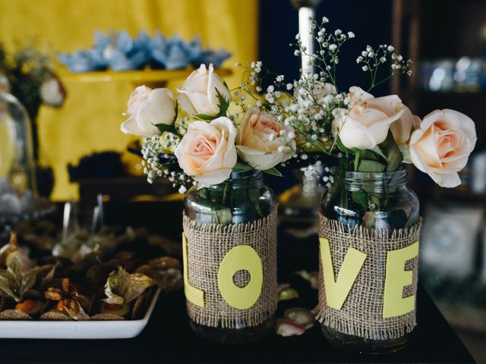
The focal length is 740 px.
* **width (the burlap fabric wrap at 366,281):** 10 centimetres.
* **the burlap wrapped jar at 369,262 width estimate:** 9 centimetres.
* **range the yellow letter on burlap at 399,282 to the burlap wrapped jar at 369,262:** 3 centimetres.
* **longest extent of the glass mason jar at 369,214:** 16 centimetres.
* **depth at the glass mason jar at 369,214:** 65 centimetres.
